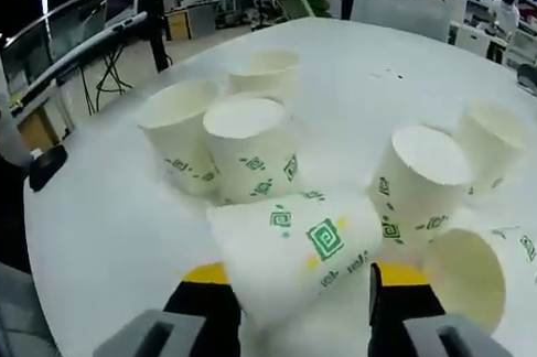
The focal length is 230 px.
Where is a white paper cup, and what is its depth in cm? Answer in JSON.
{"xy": [250, 141], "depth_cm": 12.4}
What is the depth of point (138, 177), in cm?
20.5
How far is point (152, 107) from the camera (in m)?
0.159
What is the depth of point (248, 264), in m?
0.080
